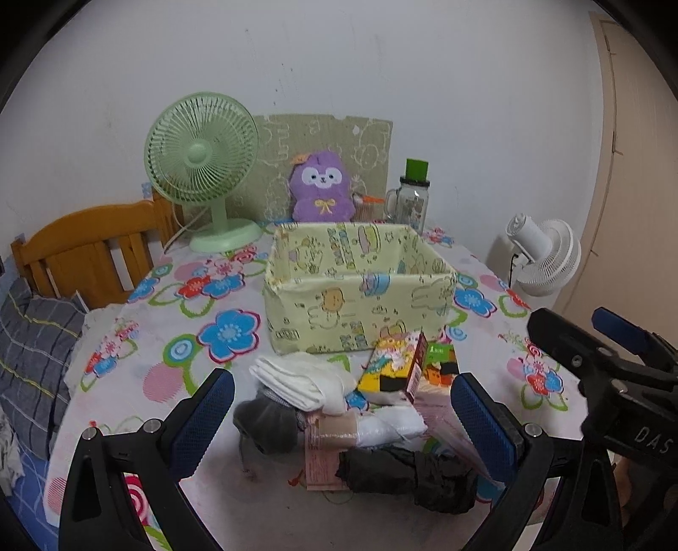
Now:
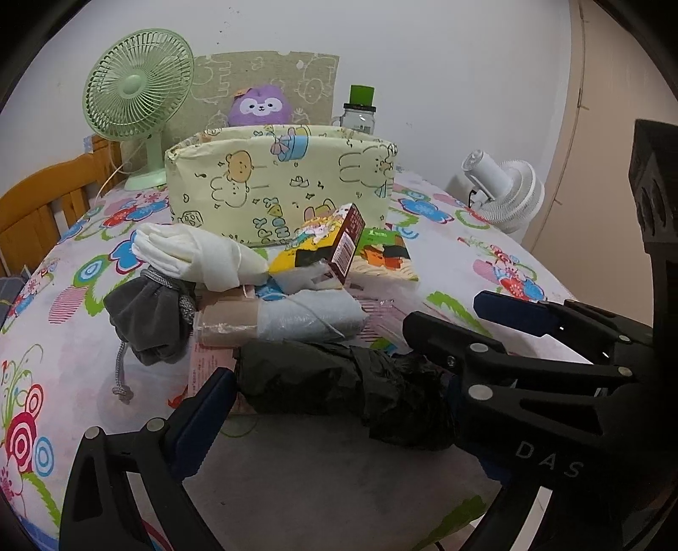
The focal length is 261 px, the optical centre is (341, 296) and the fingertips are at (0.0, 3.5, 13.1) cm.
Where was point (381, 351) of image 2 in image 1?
[431, 454]
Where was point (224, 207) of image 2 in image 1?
[318, 329]
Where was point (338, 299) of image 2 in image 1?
[408, 416]
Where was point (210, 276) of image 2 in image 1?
[328, 409]
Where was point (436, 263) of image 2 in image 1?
[477, 365]
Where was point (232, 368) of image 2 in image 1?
[337, 463]
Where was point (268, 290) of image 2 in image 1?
[353, 396]
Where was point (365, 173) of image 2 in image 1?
[431, 300]
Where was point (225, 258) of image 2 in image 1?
[338, 395]
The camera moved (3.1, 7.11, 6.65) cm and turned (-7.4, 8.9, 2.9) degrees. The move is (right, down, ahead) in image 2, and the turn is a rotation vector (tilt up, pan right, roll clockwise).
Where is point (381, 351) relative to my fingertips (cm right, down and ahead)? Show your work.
Same point in image 1: (431, 454)
Lens distortion: too large to triangulate
Depth ~ 11.1 cm
Right of the camera = (x - centre x) * depth / focal length = (381 - 341) * 11.1 / 261 = 1.7 cm
Down from the camera = (y - centre y) * depth / focal length = (351 - 296) * 11.1 / 261 = 2.3 cm
From the fingertips = (right, down, depth) - fingertips = (1.7, 2.3, 11.1) - (0.0, 3.5, 13.1) = (1.7, -1.2, -2.0) cm
Between the fingers? maybe
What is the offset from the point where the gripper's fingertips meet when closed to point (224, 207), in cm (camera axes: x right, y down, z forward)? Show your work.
Same point in image 1: (318, 329)
Lens distortion: too large to triangulate
Depth ~ 18.2 cm
Right of the camera ~ -9.2 cm
Down from the camera ~ -7.0 cm
From the fingertips = (right, down, depth) - fingertips = (-9.2, -7.0, 18.2) - (0.0, 3.5, 13.1) = (-9.2, -10.5, 5.1) cm
Between the fingers? no
